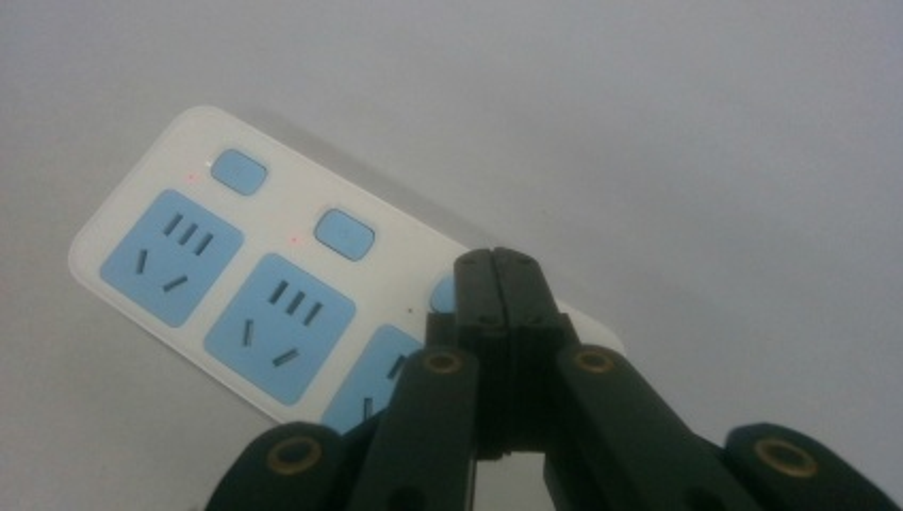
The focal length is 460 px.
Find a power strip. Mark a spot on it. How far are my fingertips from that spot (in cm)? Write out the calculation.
Where the fingertips would meet: at (487, 282), depth ≈ 11.2 cm
Power strip: at (280, 275), depth ≈ 13.9 cm
Forward = object depth - fingertip depth = 13.9 - 11.2 = 2.7 cm
Right of the fingertips ≈ -6.0 cm
Down from the fingertips ≈ 0.0 cm
Total distance = sqrt(forward^2 + right^2 + down^2) = sqrt(2.7^2 + (-6.0)^2 + 0.0^2) = 6.6 cm
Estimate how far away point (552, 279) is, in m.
0.167
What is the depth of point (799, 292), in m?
0.164
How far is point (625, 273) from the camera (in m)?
0.167
